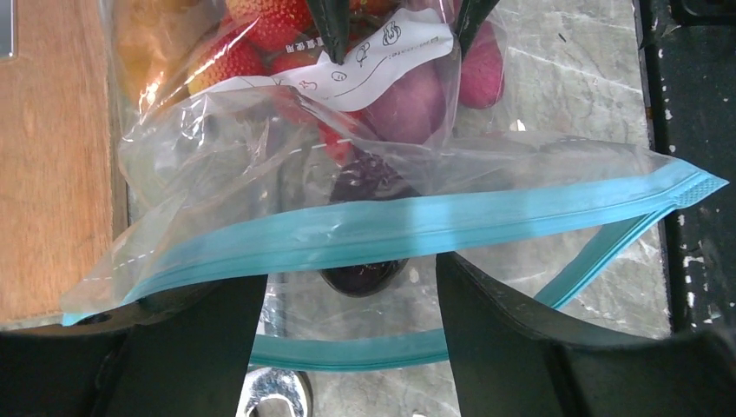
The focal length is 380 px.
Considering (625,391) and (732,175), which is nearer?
(625,391)

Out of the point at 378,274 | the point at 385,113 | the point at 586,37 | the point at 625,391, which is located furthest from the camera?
the point at 586,37

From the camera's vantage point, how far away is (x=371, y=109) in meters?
0.160

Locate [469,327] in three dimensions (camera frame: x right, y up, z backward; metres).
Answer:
(0.028, -0.032, -0.103)

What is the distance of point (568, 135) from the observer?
216 mm

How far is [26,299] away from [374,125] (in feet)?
0.739

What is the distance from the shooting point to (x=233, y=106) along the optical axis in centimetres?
16.9

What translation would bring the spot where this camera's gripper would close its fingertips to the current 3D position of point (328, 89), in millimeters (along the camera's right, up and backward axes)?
(-10, 70, -11)

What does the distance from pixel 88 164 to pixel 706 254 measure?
0.356 m

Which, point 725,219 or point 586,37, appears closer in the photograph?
point 725,219

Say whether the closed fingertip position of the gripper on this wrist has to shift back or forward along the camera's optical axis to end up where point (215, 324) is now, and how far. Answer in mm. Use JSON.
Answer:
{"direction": "back", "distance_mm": 51}

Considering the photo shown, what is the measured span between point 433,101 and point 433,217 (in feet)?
0.251

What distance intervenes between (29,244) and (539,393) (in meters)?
0.280

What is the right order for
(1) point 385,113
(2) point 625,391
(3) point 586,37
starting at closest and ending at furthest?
1. (2) point 625,391
2. (1) point 385,113
3. (3) point 586,37

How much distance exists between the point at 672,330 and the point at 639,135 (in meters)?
0.108

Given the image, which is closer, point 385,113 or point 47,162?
point 385,113

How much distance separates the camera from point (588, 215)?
0.107 metres

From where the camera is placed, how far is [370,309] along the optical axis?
209 millimetres

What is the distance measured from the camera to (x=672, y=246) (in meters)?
0.200

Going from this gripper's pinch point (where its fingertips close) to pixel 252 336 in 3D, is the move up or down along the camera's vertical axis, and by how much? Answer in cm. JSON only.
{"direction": "down", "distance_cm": 2.6}

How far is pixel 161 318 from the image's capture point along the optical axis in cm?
7.6

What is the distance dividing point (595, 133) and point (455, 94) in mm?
104

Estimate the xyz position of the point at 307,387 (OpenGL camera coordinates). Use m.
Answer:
(-0.033, -0.097, -0.204)

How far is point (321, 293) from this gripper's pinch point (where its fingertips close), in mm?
73

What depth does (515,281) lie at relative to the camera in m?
0.205

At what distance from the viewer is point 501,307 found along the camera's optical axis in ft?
0.281

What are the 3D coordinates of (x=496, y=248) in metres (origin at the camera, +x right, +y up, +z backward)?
(0.073, -0.021, -0.210)
